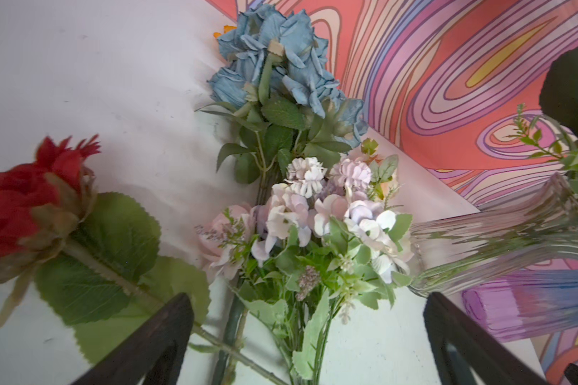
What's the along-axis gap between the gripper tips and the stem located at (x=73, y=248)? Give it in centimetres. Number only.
5.0
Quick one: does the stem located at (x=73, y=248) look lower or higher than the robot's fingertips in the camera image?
higher
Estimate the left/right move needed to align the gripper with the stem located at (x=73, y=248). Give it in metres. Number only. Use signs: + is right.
-0.139
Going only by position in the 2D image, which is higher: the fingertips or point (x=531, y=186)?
point (x=531, y=186)
